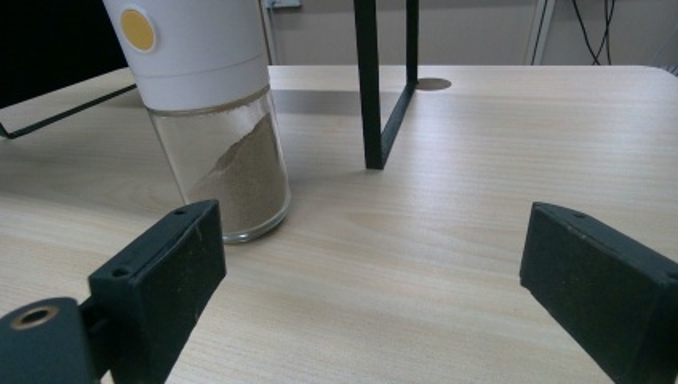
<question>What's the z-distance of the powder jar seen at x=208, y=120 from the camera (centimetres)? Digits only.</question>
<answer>20.4</answer>
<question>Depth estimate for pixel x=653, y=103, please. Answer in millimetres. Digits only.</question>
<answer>418</answer>
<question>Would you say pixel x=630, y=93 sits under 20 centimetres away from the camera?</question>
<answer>no</answer>
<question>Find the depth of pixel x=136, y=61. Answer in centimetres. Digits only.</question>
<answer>18.9</answer>
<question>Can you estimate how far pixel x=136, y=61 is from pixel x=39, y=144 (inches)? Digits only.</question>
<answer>14.3</answer>
